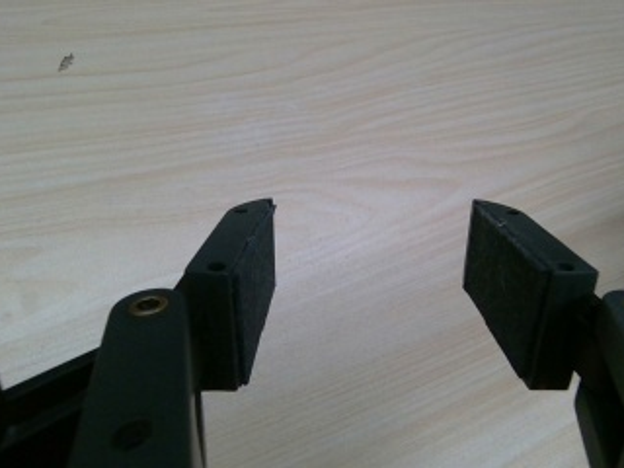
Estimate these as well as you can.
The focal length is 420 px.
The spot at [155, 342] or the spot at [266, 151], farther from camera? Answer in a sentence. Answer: Checking the spot at [155, 342] against the spot at [266, 151], the farther from the camera turns out to be the spot at [266, 151].
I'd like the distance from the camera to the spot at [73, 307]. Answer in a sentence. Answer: The photo places the spot at [73, 307] at a depth of 7.1 in.
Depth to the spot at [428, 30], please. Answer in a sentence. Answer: The depth of the spot at [428, 30] is 12.7 in.
